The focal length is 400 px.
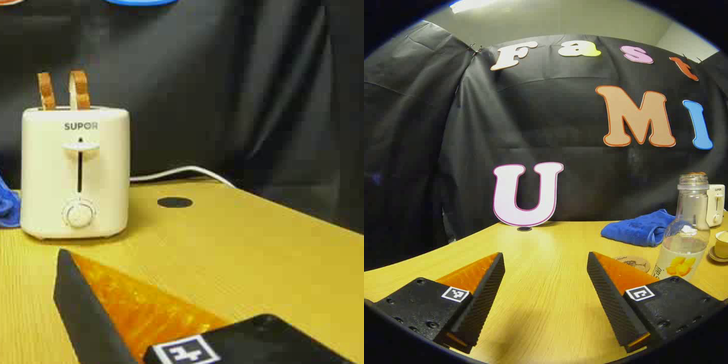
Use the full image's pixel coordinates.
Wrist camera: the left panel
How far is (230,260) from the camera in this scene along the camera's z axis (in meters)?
0.456

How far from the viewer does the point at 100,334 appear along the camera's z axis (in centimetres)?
10.7

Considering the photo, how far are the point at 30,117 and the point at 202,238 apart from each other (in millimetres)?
289

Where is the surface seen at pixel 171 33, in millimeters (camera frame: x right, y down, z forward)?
(-4, -317, 710)

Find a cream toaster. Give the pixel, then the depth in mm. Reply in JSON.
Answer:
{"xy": [76, 169], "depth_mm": 445}

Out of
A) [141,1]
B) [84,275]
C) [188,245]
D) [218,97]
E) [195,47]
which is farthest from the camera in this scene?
[218,97]

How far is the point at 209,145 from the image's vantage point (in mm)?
842

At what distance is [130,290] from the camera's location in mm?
134

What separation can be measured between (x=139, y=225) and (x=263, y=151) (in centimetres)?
45.2

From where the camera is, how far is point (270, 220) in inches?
23.51

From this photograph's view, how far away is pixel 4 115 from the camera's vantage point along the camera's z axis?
0.632 metres

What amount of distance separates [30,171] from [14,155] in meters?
0.260

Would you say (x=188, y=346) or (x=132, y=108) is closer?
(x=188, y=346)

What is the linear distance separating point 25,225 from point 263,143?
601 mm

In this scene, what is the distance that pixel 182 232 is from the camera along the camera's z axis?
544mm

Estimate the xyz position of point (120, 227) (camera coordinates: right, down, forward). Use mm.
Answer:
(-76, 65, 498)

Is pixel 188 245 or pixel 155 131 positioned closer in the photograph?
pixel 188 245

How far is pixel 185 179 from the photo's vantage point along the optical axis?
2.826ft
